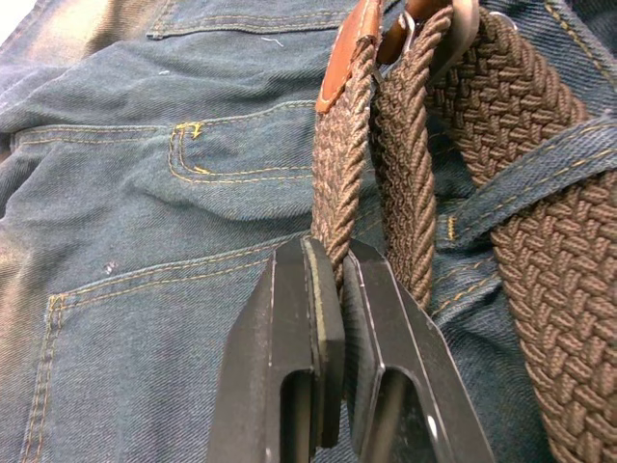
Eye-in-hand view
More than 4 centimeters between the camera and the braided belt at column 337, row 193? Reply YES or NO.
YES
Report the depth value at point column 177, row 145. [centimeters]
~20.4 centimeters
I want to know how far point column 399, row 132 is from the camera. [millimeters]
~97 millimeters
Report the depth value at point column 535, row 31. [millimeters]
~115 millimeters
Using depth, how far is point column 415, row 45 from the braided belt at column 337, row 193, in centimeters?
~4.6 centimeters
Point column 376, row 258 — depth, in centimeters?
~7.5 centimeters
